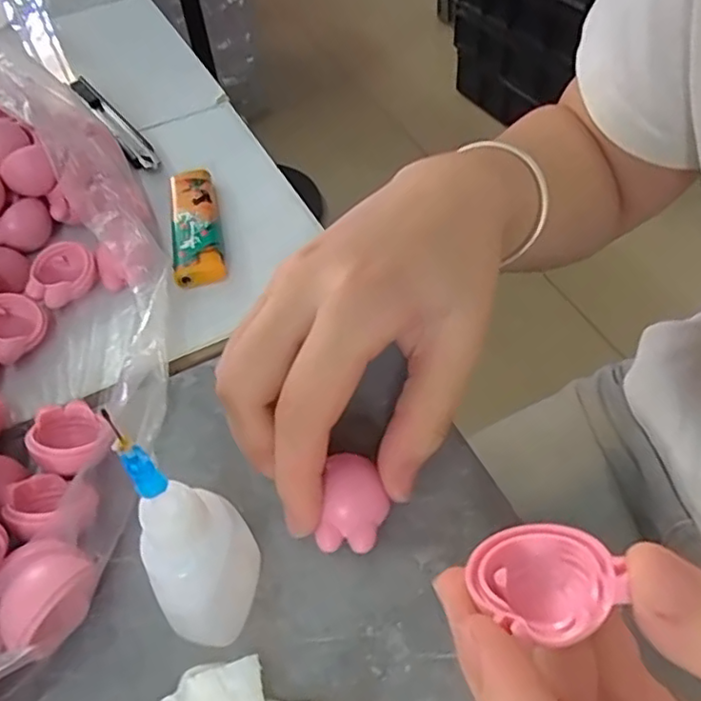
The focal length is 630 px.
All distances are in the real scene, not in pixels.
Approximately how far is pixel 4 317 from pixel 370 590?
196 millimetres

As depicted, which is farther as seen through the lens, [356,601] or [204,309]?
[204,309]

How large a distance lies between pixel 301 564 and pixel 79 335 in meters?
0.148

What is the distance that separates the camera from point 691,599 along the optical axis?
0.420 feet

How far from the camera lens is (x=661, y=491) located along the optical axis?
365 millimetres

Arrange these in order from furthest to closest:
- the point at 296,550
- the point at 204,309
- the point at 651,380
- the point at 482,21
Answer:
the point at 482,21, the point at 651,380, the point at 204,309, the point at 296,550

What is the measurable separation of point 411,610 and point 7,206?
0.853 ft

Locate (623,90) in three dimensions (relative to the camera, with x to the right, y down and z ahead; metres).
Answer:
(0.131, -0.125, 0.310)

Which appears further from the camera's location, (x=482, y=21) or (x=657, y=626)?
(x=482, y=21)

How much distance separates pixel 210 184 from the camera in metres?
0.328

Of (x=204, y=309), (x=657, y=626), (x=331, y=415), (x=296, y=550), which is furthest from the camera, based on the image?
(x=204, y=309)

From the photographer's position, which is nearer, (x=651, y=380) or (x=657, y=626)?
(x=657, y=626)

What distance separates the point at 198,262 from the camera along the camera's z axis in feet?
0.943

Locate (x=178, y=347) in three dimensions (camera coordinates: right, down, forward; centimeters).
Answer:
(-7.4, -0.1, 26.8)

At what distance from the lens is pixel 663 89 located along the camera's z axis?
0.962 ft

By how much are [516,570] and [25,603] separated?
0.436 ft

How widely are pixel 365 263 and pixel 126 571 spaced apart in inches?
5.13

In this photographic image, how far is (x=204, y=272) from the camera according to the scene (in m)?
0.288

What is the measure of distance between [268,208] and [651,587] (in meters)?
0.249

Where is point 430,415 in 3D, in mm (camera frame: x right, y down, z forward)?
(26, 21, 211)

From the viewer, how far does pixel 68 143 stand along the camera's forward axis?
309 mm

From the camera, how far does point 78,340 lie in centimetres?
27.8

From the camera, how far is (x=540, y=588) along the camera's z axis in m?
0.144
